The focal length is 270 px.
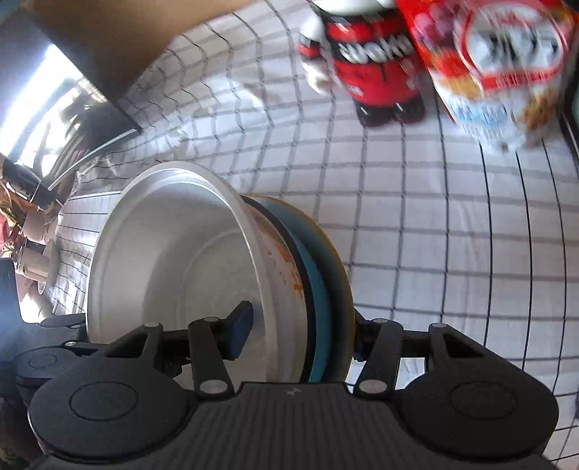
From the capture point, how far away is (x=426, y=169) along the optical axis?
0.24 meters

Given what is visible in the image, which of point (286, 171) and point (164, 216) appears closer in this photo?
point (164, 216)

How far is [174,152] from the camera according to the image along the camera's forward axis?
0.41 m

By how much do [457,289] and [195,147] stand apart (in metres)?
0.40

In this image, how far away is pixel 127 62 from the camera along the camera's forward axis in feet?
1.02

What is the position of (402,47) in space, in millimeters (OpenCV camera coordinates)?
(88, -160, 162)

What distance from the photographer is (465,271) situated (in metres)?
0.20

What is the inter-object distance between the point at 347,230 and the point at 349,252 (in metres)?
0.02

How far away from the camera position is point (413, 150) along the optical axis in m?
0.25

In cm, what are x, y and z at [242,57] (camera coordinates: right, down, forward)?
(-6.9, -25.3, 29.5)

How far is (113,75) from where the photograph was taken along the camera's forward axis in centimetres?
33.0

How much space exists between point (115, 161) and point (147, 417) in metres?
0.63

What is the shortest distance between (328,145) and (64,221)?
2.298ft

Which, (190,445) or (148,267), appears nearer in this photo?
(190,445)

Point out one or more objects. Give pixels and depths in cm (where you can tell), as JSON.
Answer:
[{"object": "blue plate", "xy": [318, 286]}, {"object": "white bowl", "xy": [170, 260], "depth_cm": 16.7}]

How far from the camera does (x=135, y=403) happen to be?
1.79 inches

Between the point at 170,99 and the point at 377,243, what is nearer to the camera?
the point at 377,243

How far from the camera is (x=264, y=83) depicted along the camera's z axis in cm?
30.3
